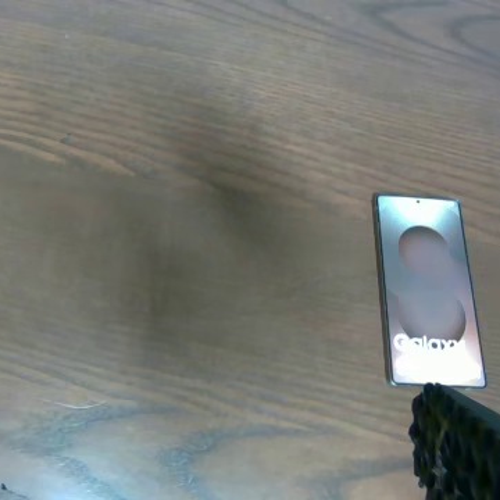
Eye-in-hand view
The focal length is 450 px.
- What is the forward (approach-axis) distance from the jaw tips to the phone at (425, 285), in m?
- about 0.26 metres
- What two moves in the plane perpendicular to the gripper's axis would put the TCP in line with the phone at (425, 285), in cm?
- 19 centimetres right, then 12 centimetres down
